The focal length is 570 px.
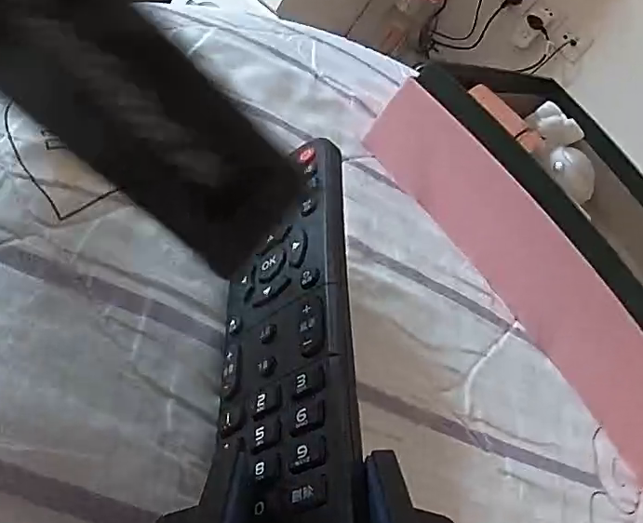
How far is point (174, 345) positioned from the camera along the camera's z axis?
0.497ft

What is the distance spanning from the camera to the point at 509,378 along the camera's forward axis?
9.05 inches

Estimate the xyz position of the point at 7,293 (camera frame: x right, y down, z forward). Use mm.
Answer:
(-81, 7, 132)

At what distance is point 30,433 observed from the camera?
0.369ft

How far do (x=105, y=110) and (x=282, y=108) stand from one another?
0.215 metres

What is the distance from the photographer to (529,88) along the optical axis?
1.339 feet

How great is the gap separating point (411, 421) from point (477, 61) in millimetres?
1355

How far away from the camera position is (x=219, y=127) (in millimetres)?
71

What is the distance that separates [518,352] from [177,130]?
21.6cm

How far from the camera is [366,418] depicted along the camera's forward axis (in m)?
0.173

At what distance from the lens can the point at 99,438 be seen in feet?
0.399

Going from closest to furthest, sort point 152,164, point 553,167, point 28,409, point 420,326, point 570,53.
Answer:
point 152,164, point 28,409, point 420,326, point 553,167, point 570,53

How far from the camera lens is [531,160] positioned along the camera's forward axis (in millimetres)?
251

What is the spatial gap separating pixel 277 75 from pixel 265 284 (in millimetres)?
164

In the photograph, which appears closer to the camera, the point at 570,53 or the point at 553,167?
the point at 553,167

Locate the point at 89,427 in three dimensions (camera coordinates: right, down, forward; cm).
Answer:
(-5.4, 3.8, 12.2)

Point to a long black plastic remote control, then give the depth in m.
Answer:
[288,377], 0.132 m
